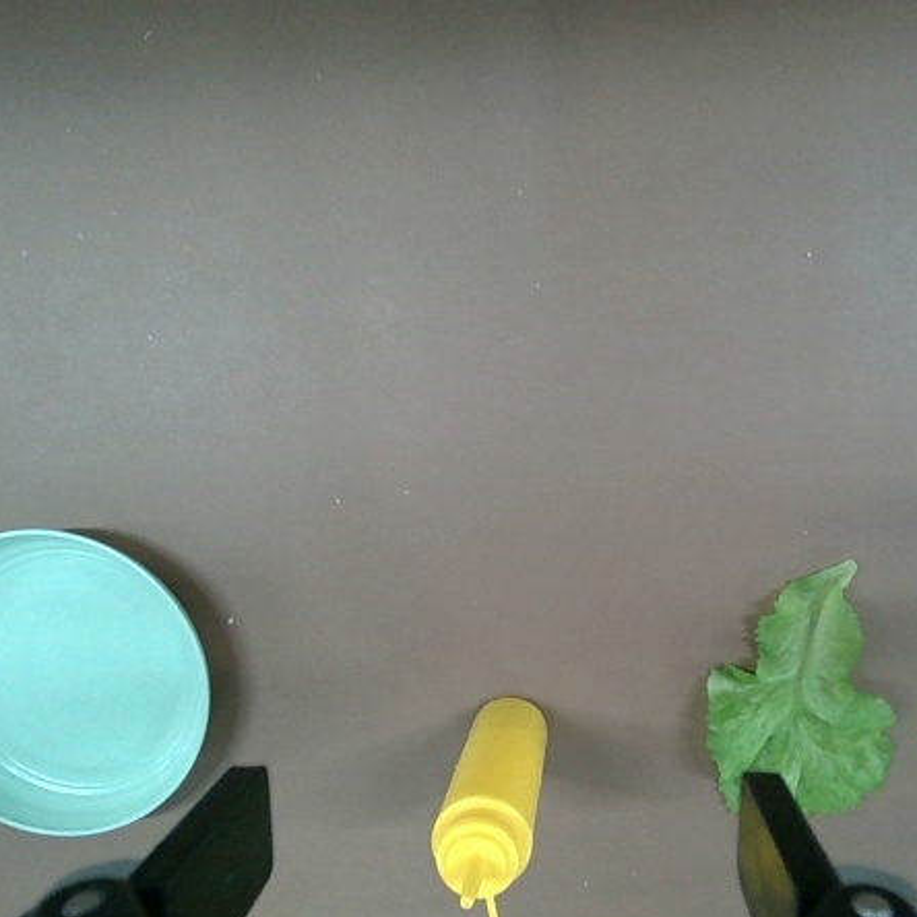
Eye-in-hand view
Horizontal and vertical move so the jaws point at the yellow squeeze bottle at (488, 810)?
About 2.3 cm left and 10.9 cm down.
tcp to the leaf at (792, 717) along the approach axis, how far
Close to 31.2 cm.
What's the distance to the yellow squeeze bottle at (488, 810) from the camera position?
Somewhere near 37.2 cm.
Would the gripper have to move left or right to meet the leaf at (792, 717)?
Right, I think.
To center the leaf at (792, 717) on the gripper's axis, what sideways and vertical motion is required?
Move the gripper 15.3 cm right and 11.1 cm down.
